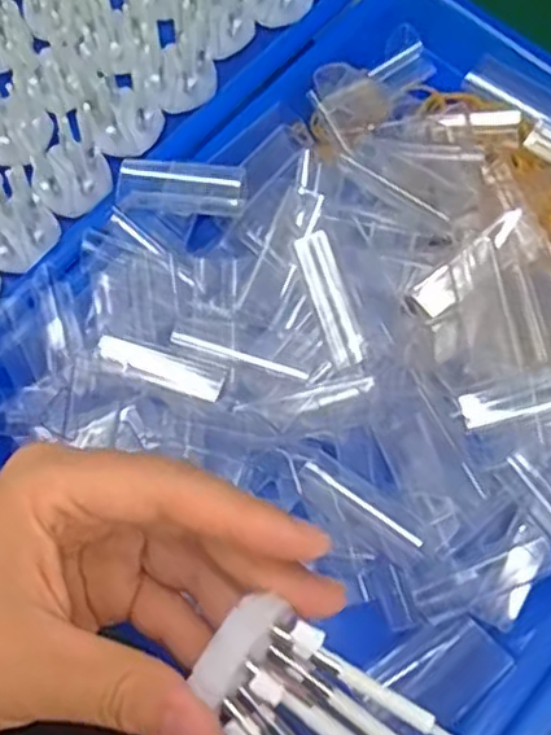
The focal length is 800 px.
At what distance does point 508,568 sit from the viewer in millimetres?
331

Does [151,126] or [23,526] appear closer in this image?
[23,526]

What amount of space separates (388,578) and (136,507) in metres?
0.16

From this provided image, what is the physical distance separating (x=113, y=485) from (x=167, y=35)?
11.15 inches

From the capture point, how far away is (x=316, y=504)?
0.34 m

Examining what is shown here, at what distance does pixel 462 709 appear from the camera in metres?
0.32

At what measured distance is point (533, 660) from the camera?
1.047ft

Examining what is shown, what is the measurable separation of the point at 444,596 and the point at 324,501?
0.06 m

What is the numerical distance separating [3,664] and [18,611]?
13 mm

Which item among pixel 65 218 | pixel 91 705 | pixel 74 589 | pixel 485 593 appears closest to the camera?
pixel 91 705

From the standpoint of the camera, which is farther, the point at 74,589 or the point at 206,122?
the point at 206,122

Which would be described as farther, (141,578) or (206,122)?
(206,122)

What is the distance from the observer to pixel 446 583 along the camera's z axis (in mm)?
330

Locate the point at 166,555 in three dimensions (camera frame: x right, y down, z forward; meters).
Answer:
(-0.034, 0.057, 0.244)

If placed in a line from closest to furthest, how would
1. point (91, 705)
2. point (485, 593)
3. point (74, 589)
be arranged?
point (91, 705)
point (74, 589)
point (485, 593)

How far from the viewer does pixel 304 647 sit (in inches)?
8.23

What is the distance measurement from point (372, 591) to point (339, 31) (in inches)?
10.59

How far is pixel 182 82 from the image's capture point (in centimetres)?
39.9

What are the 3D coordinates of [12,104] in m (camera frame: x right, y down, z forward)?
(-0.131, -0.131, 0.379)

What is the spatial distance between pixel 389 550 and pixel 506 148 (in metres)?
0.20

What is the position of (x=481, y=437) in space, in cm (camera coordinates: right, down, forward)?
(8.2, 2.8, 33.8)

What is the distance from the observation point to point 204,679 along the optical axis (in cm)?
20.0

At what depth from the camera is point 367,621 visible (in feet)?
1.11
